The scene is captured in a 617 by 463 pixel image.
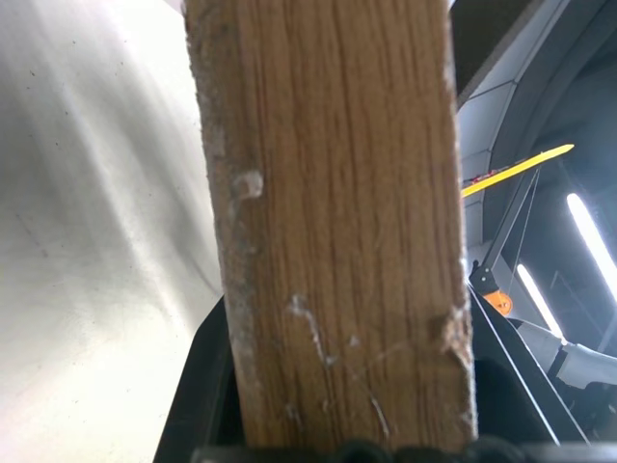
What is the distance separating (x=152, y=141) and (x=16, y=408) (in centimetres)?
18.7

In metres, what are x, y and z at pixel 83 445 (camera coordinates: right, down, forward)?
(-0.078, 0.074, 0.130)

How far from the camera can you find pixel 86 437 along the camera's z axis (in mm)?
132

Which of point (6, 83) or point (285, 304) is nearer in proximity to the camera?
point (285, 304)

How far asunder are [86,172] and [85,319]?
76 millimetres

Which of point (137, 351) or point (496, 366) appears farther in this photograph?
point (137, 351)

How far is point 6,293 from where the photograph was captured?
0.125 m

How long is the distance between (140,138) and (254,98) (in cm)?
21.7

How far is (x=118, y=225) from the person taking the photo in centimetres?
19.2

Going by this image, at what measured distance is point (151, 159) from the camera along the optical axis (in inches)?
9.75

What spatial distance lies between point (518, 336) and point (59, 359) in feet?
0.481

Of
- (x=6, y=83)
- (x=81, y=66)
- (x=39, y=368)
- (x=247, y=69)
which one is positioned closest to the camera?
(x=247, y=69)

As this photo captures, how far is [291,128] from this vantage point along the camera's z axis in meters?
0.057

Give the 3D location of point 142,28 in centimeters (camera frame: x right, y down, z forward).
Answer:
(-13.9, -17.0, 31.2)

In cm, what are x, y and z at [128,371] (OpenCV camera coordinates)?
(-7.7, 6.0, 16.1)

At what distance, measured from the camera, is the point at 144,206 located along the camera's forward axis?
21.9 cm

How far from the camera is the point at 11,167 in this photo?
0.481 ft

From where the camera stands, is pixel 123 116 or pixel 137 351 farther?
pixel 123 116

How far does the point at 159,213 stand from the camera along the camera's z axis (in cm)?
23.0

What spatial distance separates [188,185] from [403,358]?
0.836ft

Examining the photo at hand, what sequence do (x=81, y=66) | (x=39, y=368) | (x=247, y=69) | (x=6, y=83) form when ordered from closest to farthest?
(x=247, y=69)
(x=39, y=368)
(x=6, y=83)
(x=81, y=66)

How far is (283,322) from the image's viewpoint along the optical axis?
0.200ft

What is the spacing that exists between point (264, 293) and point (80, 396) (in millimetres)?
118
